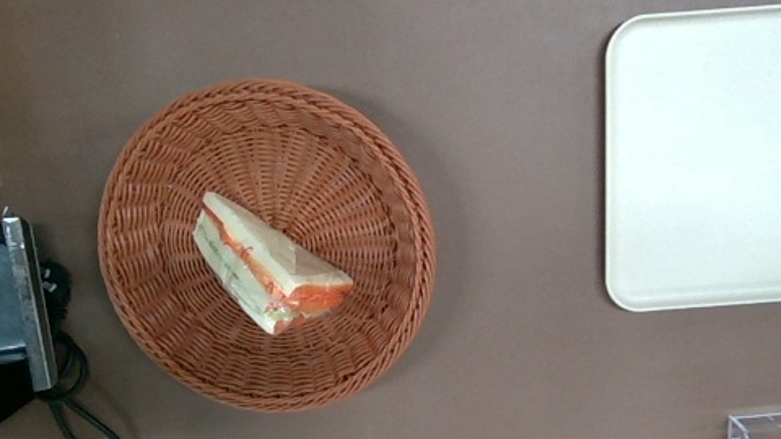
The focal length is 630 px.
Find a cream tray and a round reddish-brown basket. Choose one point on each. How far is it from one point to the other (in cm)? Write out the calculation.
Cream tray: pixel (780, 152), depth ≈ 57.1 cm
Round reddish-brown basket: pixel (340, 152), depth ≈ 56.3 cm
Gap across the image ≈ 39.8 cm
Depth gap = 57.1 - 56.3 = 0.8 cm
Straight-line distance = √(gap across the image² + depth gap²) = √(39.8² + 0.8²) = 39.8 cm
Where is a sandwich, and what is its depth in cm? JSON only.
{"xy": [267, 265], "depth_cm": 49.5}
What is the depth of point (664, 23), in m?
0.541
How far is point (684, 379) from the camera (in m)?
0.634
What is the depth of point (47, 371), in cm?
54.9
